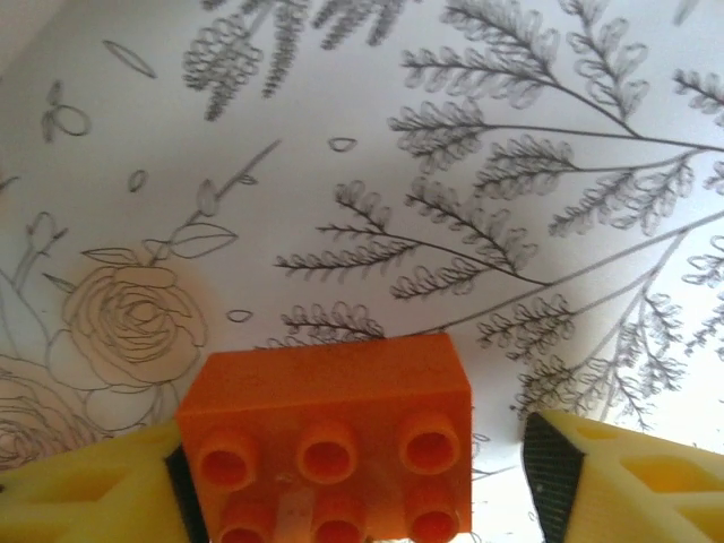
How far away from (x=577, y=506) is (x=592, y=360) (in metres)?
0.03

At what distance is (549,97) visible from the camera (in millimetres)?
73

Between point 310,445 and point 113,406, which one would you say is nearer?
point 310,445

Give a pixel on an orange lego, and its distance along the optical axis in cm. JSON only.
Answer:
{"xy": [328, 437], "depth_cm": 6.6}

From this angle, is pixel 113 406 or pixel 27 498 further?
pixel 113 406

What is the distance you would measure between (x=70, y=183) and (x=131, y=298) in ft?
0.07

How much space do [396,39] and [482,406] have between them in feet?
0.24

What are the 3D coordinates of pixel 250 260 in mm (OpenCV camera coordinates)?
(-21, -2, 81)

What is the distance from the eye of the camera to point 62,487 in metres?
0.07

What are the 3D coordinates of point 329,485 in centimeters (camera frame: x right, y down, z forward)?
(-0.6, 3.5, 7.3)

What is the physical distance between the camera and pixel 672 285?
85mm

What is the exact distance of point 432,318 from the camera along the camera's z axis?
8.6 cm

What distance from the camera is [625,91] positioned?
2.88 inches

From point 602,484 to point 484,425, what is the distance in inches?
1.29

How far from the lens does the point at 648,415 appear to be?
96 millimetres

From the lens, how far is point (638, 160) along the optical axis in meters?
0.08

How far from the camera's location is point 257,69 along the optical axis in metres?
0.07
